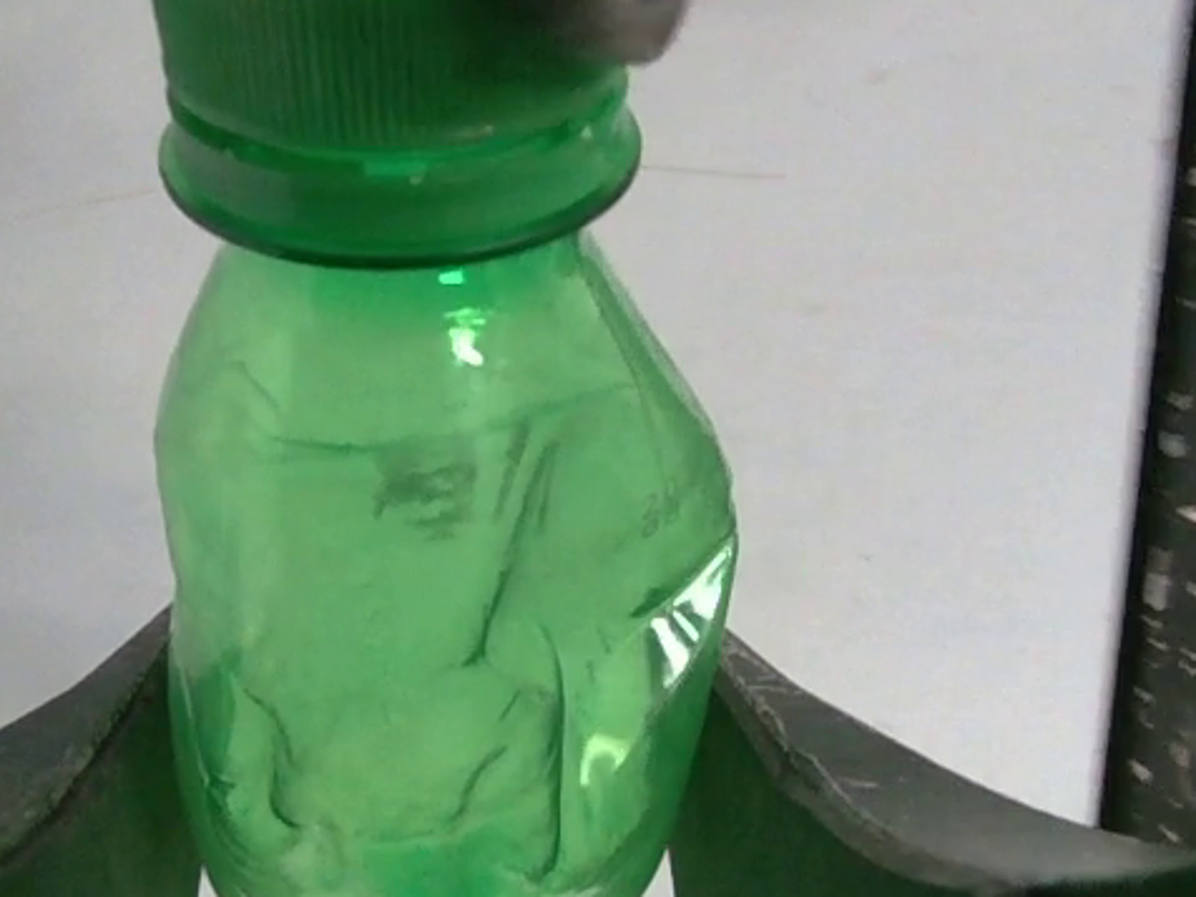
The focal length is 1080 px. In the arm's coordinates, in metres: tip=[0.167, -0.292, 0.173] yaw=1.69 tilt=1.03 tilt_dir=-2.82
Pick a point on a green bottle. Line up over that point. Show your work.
Green bottle: pixel (440, 468)
Where the gripper would land: (449, 618)
Gap right in the image ≈ 0.023 m
Gap up in the image ≈ 0.010 m
Image right, in the arm's axes = (cos(yaw), sin(yaw)) = (cos(1.69), sin(1.69)) = (-0.119, 0.993)
Image up, in the arm's axes = (-sin(yaw), cos(yaw)) = (-0.993, -0.119)
Move = gap right × image right + gap up × image up = 0.023 × (-0.119, 0.993) + 0.010 × (-0.993, -0.119) = (-0.013, 0.022) m
Goal = tip + move = (0.167, -0.292) + (-0.013, 0.022) = (0.154, -0.270) m
Distance to move = √((-0.013)² + 0.022²) = 0.026 m
Lined up before the move (within 0.02 m)? 0.026 ≥ 0.02, so no
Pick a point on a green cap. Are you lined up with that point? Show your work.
Green cap: pixel (395, 134)
Where the gripper would land: (449, 618)
Gap right in the image ≈ 0.027 m (measured parallel to the ground, though from here the point appears left of the landing spot)
Gap up in the image ≈ 0.028 m
Image right, in the arm's axes = (cos(yaw), sin(yaw)) = (cos(1.69), sin(1.69)) = (-0.119, 0.993)
Image up, in the arm's axes = (-sin(yaw), cos(yaw)) = (-0.993, -0.119)
Move = gap right × image right + gap up × image up = 0.027 × (-0.119, 0.993) + 0.028 × (-0.993, -0.119) = (-0.031, 0.023) m
Goal = tip + move = (0.167, -0.292) + (-0.031, 0.023) = (0.136, -0.269) m
Distance to move = √((-0.031)² + 0.023²) = 0.039 m
Lined up (within 0.02 m)? 0.039 ≥ 0.02, so no
